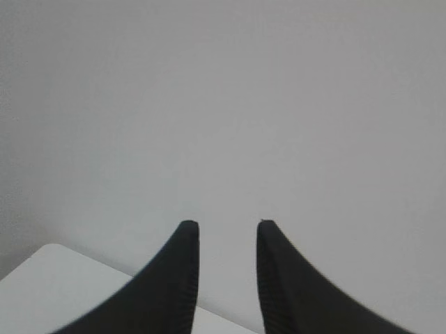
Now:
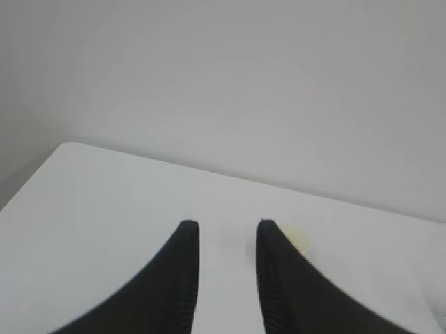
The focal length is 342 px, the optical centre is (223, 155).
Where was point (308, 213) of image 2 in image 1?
out of view
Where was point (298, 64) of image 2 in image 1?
[301, 212]
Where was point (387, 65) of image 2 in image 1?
[388, 231]
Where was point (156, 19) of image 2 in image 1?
[173, 147]
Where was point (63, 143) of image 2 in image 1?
[47, 244]
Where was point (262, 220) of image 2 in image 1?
on the gripper
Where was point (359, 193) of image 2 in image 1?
out of view
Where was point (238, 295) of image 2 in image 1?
out of view
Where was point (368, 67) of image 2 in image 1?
[370, 229]
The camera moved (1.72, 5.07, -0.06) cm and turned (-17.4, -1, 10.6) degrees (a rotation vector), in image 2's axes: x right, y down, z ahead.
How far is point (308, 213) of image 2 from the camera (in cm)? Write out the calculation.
In image 1: out of view, so can't triangulate
Depth by eye ≈ 77.8 cm
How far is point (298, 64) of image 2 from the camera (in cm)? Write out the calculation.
In image 1: (301, 212)
Lens distortion: small
With the camera's turn undone = (301, 212) rotated by (17.4, 1, -10.6) degrees = (307, 92)
Disparity in y = 92 - 64 = 28 px
Pixels from centre = 92 - 155 = -63 px
Depth = (focal length · move down - pixels from centre · move ahead) / disparity = (342 · 5.07 - (-63) · (-0.06)) / 28 = (1733.94 - 3.78) / 28 = 1730.16 / 28 = 61.8 cm
